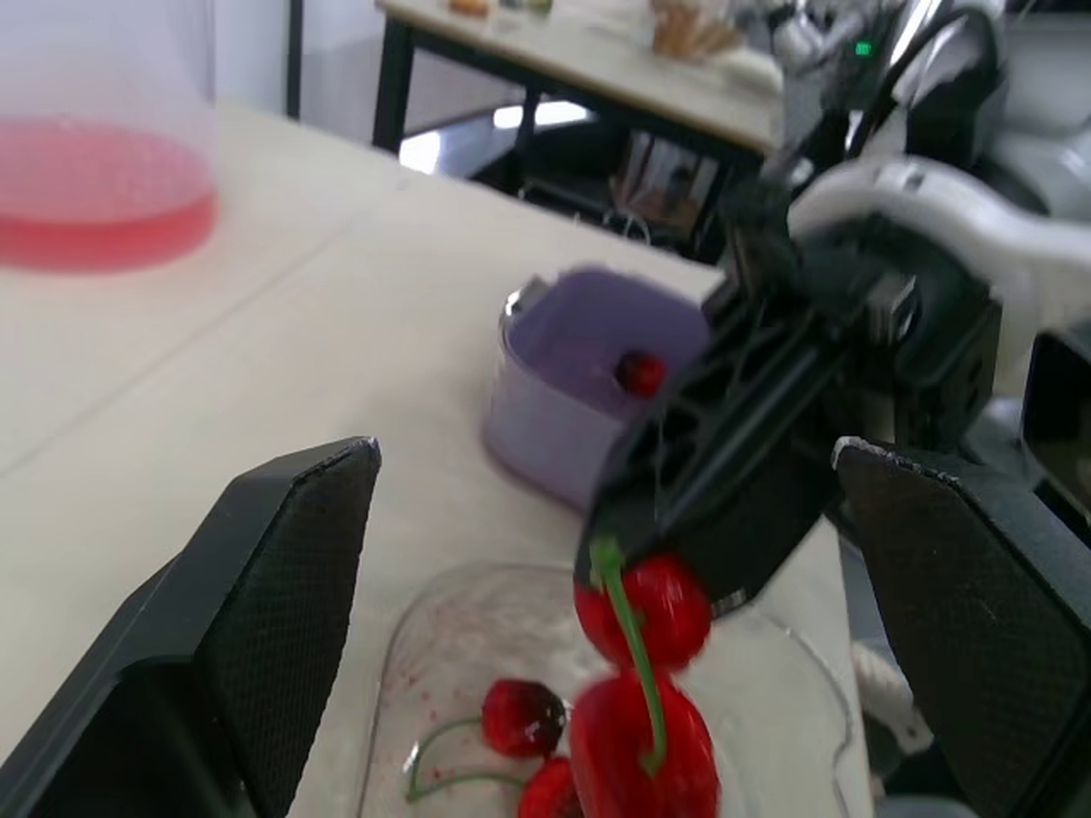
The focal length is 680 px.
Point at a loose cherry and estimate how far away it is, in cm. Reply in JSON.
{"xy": [640, 372], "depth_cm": 41.9}
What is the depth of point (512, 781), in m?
0.24
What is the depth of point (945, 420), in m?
0.13
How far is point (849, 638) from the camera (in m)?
0.33
